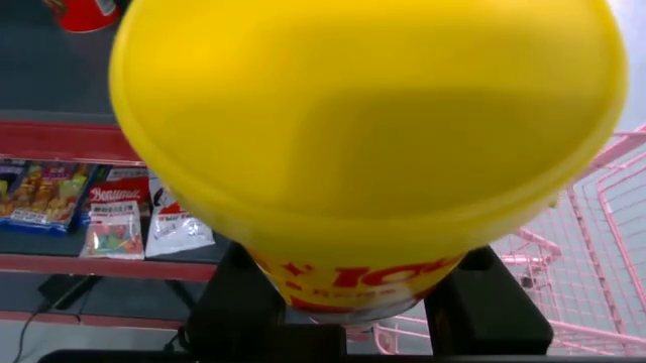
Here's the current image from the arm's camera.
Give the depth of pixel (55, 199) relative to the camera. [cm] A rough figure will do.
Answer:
70 cm.
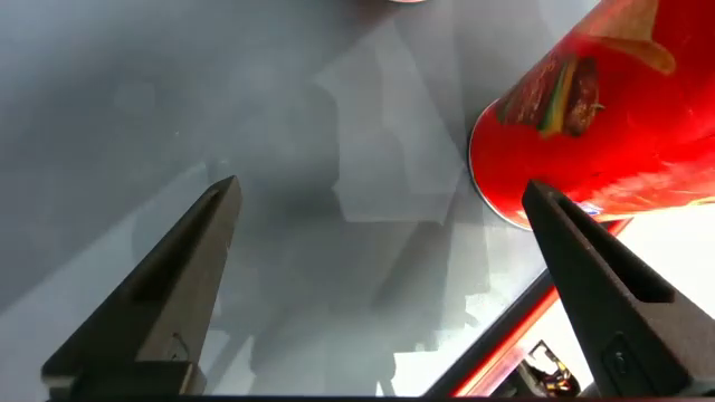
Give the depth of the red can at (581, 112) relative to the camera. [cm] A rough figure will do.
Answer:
10 cm.
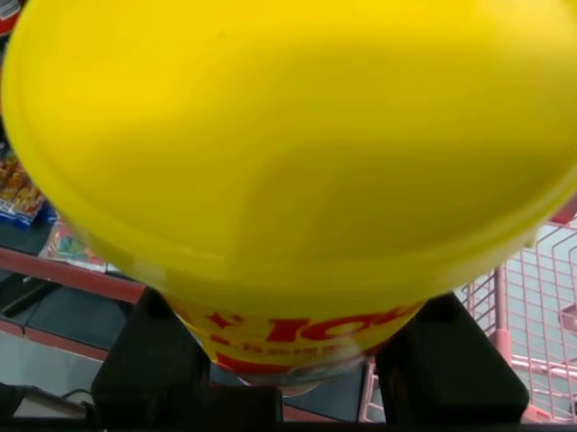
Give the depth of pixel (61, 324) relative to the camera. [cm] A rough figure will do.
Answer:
100 cm.
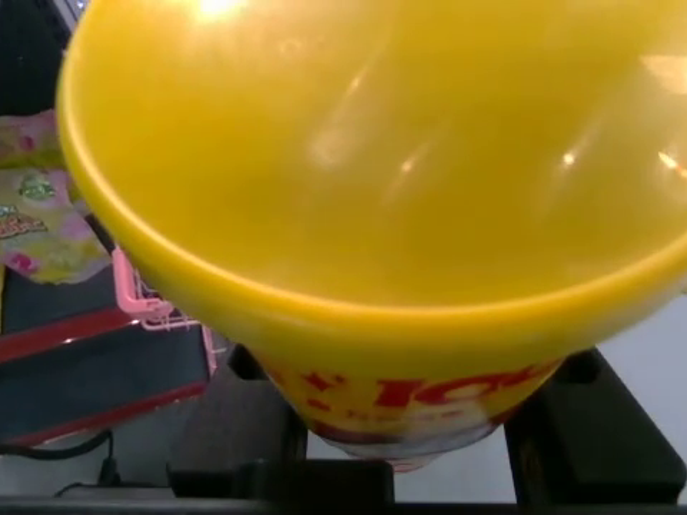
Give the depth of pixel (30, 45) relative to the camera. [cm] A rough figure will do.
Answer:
61 cm.
